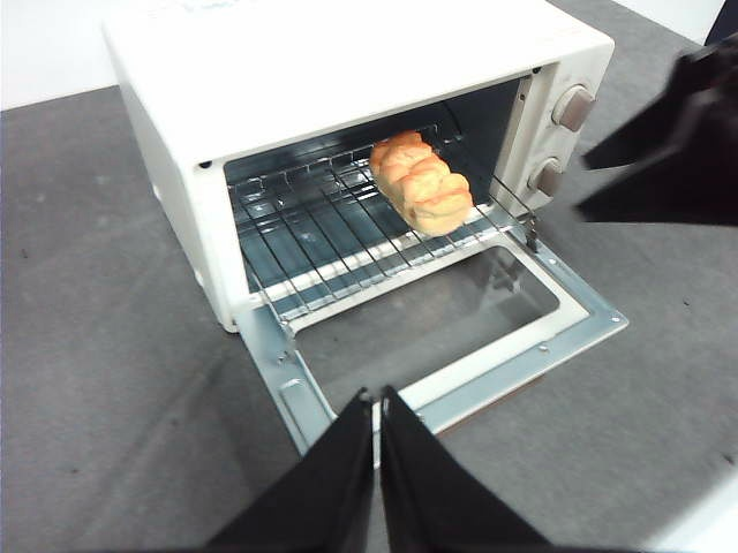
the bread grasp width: 5.8 cm
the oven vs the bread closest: The oven
